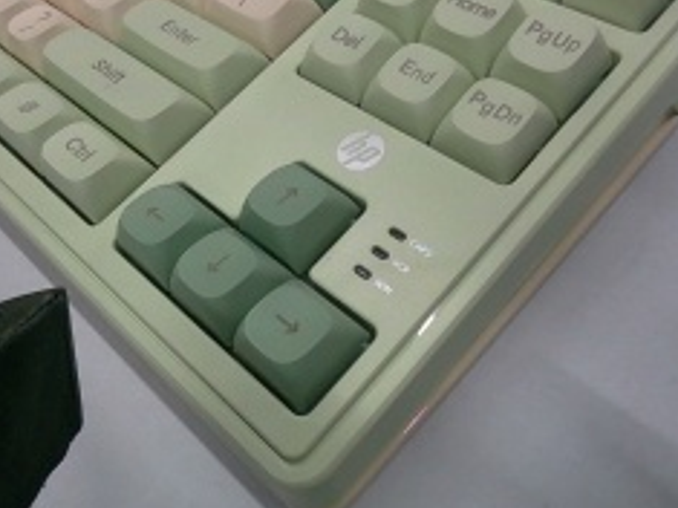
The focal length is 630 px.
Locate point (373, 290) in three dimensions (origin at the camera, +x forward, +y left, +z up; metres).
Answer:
(0.113, -0.006, -0.006)

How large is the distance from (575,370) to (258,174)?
0.07 m

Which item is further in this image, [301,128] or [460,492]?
[301,128]

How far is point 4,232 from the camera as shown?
164 millimetres

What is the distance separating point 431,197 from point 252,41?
6.2cm

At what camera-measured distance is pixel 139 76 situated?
0.15 metres

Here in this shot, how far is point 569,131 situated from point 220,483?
0.10 m

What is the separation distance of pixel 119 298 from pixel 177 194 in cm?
2.4

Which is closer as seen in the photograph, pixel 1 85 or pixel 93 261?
pixel 93 261

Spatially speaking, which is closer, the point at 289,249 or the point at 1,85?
the point at 289,249

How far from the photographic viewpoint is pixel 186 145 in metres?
0.14

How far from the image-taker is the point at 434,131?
0.13 meters

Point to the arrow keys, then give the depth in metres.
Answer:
(238, 266), 0.113 metres

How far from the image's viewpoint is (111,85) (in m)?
0.15

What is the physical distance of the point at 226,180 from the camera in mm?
132

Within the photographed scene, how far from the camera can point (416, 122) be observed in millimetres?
126

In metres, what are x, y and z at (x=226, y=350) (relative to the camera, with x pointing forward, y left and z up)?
(0.113, 0.020, -0.018)

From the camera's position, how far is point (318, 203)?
11.8 centimetres
